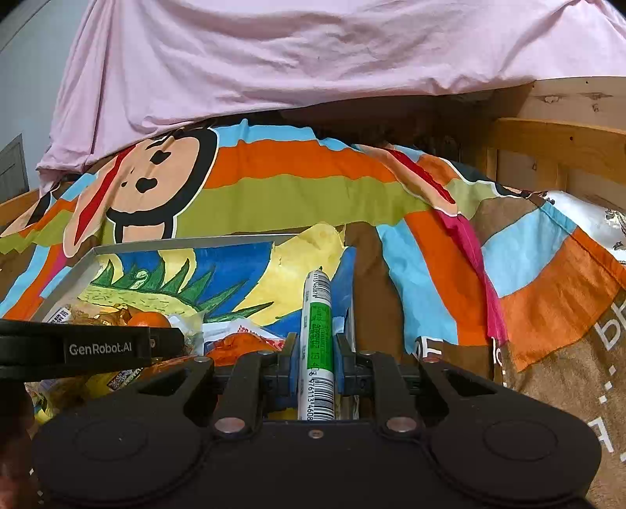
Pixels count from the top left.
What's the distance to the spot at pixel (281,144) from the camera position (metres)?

Roughly 0.408 m from the viewpoint.

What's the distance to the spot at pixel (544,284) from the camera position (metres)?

Roughly 0.169 m from the viewpoint.

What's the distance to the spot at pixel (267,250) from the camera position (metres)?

Roughly 0.312 m from the viewpoint.

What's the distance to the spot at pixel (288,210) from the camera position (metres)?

Roughly 0.345 m from the viewpoint.

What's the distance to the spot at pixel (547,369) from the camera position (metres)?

Roughly 0.128 m from the viewpoint.

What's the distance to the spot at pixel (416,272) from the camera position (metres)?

Roughly 0.259 m from the viewpoint.

